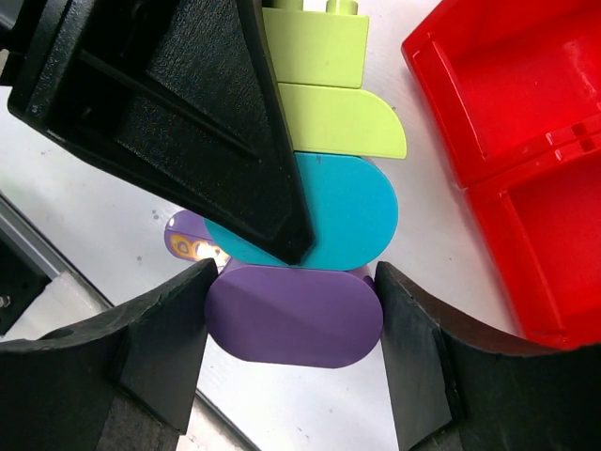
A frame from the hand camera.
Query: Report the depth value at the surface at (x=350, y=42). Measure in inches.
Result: Maybe 4.1 inches.
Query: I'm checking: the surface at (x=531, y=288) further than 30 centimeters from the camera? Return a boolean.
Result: False
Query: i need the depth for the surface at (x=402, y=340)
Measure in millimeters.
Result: Looks like 101 millimeters.
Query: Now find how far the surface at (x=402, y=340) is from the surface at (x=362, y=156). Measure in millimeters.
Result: approx 55 millimeters
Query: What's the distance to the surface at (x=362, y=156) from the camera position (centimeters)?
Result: Estimated at 11.3 centimeters.
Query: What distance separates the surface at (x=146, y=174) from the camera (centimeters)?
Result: 10.4 centimeters, roughly.
